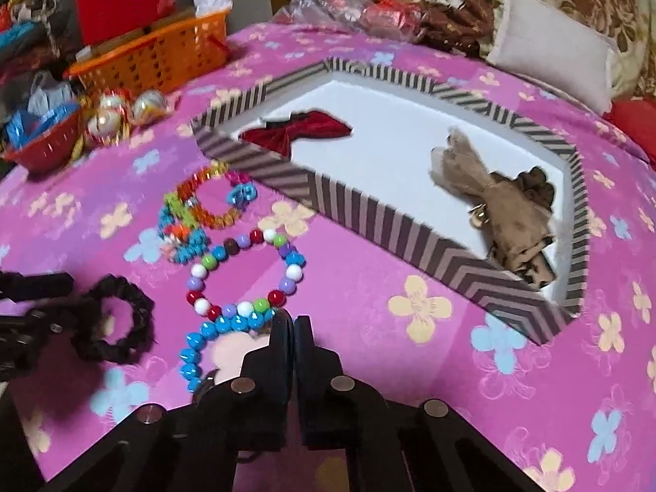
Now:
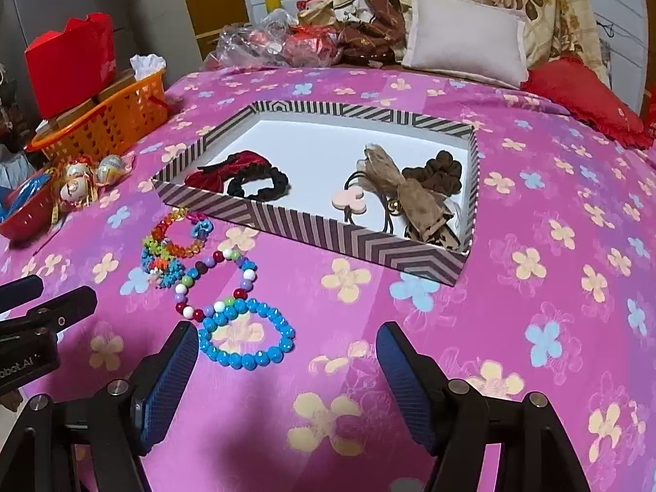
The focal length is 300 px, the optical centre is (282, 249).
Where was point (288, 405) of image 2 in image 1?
[312, 467]
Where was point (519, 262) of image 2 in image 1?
[603, 329]
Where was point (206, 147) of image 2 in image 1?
[264, 97]
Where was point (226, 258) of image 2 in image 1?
[266, 240]
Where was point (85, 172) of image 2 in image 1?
[120, 106]
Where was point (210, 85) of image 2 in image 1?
[278, 36]
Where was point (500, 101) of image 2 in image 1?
[590, 126]
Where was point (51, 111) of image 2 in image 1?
[95, 37]
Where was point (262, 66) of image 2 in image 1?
[337, 29]
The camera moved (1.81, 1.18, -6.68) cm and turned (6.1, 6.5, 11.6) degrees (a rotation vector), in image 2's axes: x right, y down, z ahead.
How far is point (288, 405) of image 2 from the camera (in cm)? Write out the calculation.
Match in image 1: (312, 467)
Lens distortion: too large to triangulate
Estimated depth ≈ 16.7 cm
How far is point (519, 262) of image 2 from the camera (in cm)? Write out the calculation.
Match in image 1: (603, 329)
Lens distortion: too large to triangulate
Estimated depth ≈ 19.8 cm
